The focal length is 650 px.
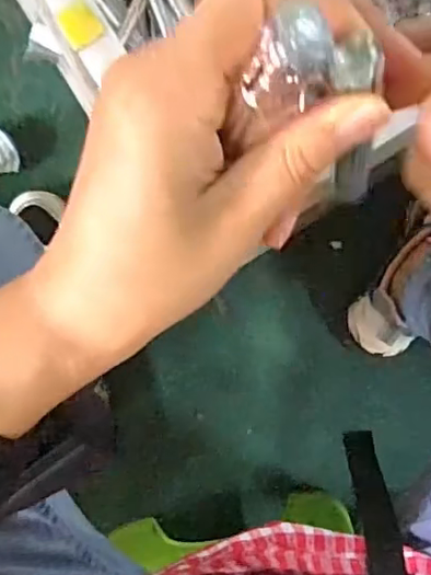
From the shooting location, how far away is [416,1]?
2.029ft

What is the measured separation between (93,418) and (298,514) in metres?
0.262

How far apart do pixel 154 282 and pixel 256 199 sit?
0.039 meters

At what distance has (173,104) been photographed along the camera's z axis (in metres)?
0.175

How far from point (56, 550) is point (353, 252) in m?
0.518

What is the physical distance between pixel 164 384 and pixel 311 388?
17.5 centimetres

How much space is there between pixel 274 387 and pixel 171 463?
0.153 meters

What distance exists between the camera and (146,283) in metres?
0.199

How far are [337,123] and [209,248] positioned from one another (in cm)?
5.0

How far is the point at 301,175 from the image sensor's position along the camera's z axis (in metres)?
0.194

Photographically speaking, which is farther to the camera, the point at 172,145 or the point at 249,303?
the point at 249,303

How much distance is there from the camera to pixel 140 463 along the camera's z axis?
0.746 meters

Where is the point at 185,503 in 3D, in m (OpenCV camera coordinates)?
(-0.036, 0.256, 0.742)

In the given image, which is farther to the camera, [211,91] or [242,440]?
[242,440]

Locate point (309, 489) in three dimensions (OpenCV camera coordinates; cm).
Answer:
(11.0, 23.7, 73.2)

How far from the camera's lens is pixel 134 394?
75.7 centimetres

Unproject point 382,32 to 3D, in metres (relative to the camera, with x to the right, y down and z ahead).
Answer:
(0.050, -0.073, 0.203)

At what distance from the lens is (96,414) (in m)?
0.733

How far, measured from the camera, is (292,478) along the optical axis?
73.8cm

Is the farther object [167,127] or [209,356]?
[209,356]

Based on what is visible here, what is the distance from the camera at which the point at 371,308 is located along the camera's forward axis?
28.21 inches
